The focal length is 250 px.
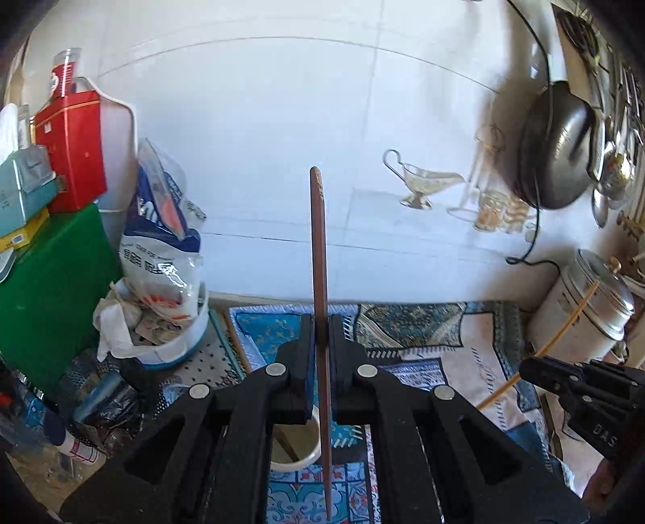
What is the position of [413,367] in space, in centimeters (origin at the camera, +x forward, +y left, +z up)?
(40.1, -16.5, -19.7)

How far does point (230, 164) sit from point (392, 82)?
0.785 ft

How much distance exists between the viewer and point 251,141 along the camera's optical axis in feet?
0.945

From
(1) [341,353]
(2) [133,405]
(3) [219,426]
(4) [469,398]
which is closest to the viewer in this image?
(3) [219,426]

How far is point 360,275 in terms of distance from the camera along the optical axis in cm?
41.7

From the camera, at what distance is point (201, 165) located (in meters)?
0.302

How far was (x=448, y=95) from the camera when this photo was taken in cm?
24.5

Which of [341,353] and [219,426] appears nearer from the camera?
[219,426]

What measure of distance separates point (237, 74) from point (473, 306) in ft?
1.953

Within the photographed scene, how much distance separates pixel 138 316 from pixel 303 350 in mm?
374

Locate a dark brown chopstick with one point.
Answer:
(319, 242)

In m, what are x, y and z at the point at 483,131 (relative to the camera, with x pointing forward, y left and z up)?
(0.268, -0.233, 0.186)

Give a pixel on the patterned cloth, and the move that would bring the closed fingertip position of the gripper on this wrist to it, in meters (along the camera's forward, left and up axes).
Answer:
(464, 363), offset (0.277, -0.283, -0.173)

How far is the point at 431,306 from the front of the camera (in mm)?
450

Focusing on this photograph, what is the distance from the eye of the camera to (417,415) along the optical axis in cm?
6.3

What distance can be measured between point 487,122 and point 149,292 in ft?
1.764

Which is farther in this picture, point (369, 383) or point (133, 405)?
point (133, 405)

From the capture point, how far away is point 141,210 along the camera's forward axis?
0.214 metres

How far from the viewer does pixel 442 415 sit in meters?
0.056
